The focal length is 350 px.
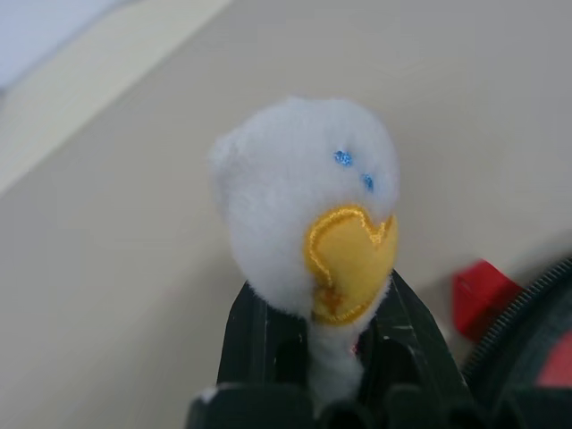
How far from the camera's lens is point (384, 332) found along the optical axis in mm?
62

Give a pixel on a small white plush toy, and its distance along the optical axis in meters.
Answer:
[309,209], 0.061 meters

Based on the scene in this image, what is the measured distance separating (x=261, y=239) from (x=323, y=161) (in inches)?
0.71

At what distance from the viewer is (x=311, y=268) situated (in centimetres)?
6.1

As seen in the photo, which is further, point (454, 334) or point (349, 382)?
point (454, 334)

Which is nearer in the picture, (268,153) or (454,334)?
(268,153)

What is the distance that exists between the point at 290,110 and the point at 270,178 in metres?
0.016

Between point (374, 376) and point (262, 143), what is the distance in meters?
0.049

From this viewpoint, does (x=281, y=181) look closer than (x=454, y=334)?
Yes

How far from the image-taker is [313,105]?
0.231 feet

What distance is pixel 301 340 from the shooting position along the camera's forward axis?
0.200 feet

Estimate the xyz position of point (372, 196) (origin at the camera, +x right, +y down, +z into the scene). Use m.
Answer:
(0.016, -0.004, 0.066)

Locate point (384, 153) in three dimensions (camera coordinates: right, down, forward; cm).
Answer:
(2.1, -1.3, 7.3)

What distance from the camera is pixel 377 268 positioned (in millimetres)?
64

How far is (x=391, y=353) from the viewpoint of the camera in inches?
2.44

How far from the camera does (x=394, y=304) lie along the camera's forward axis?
0.069 meters

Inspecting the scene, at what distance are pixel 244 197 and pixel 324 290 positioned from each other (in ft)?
0.072

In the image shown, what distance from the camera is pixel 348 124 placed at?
6.9 cm
